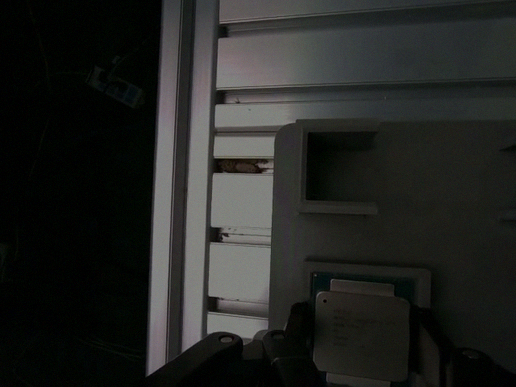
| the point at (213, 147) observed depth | 18 cm |
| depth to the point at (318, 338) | 15 cm |
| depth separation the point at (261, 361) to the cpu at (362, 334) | 3 cm |
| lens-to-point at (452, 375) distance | 10 cm |
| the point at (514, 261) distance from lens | 14 cm |
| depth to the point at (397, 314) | 14 cm |
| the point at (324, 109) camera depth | 17 cm |
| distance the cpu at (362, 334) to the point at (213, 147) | 12 cm |
